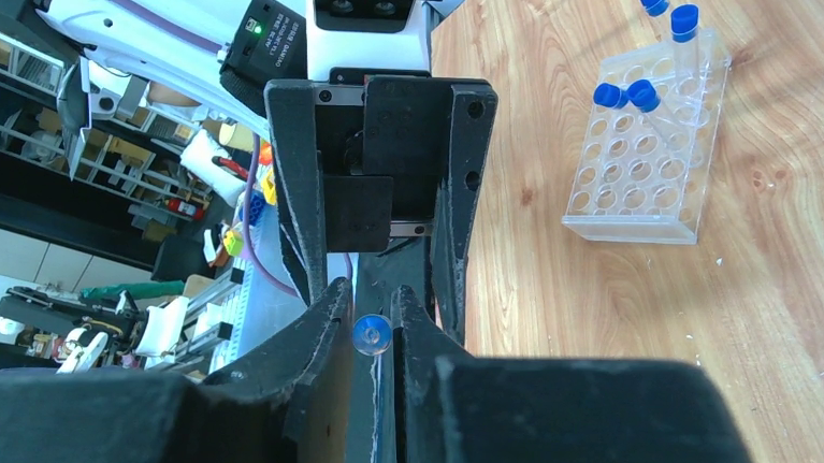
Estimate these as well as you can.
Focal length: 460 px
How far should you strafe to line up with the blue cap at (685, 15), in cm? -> 16.3cm right
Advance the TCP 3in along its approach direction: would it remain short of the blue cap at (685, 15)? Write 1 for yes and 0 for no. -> 1
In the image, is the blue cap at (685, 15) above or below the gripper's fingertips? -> above
